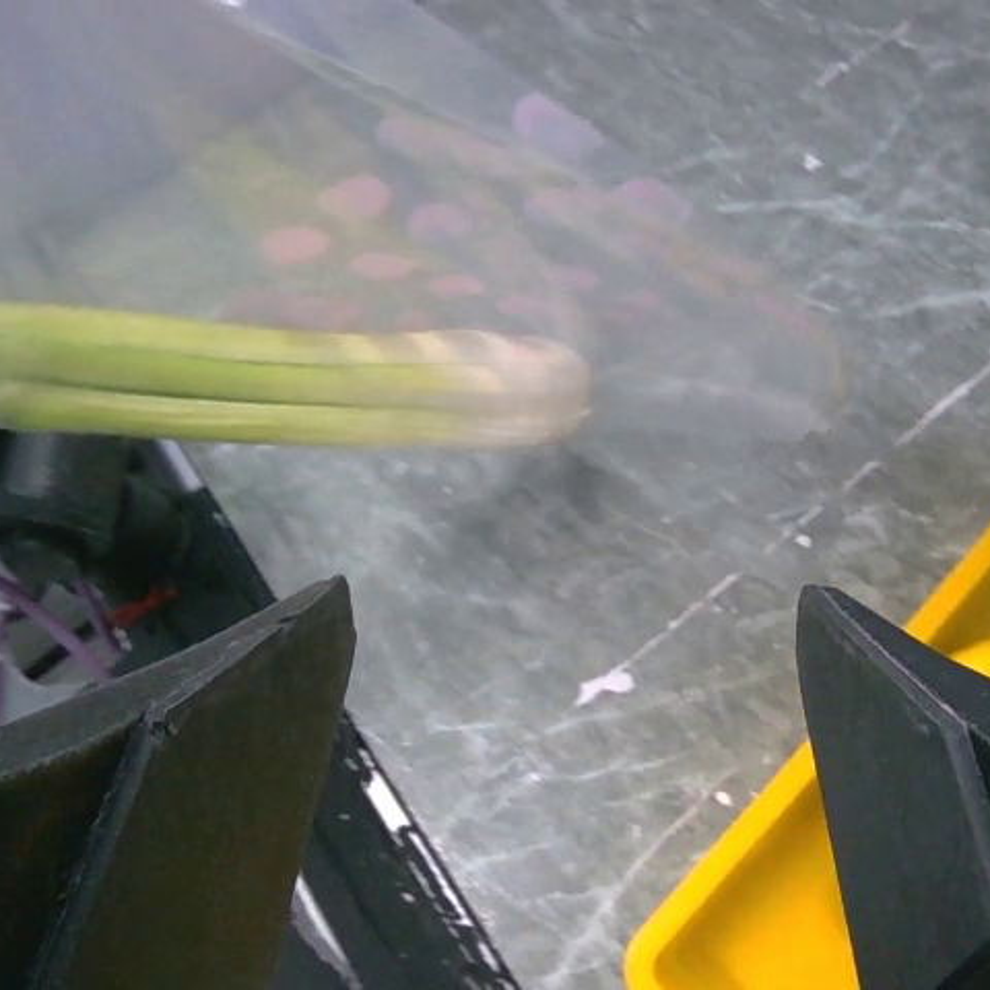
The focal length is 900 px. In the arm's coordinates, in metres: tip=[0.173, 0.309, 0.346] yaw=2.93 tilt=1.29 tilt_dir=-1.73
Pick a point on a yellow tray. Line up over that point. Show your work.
Yellow tray: pixel (743, 933)
Where the gripper would land: (720, 788)
Error right in the image ≈ 0.009 m
Error up in the image ≈ -0.066 m
Image right, in the arm's axes = (cos(yaw), sin(yaw)) = (cos(2.93), sin(2.93)) = (-0.978, 0.210)
Image up, in the arm's axes = (-sin(yaw), cos(yaw)) = (-0.210, -0.978)
Move = error right × image right + error up × image up = 0.009 × (-0.978, 0.210) + (-0.066) × (-0.210, -0.978) = (0.005, 0.066) m
Target = tip + move = (0.173, 0.309) + (0.005, 0.066) = (0.178, 0.375) m
Length of the move = √(0.005² + 0.066²) = 0.066 m
Already lined up (within 0.02 m)? 0.066 ≥ 0.02, so no
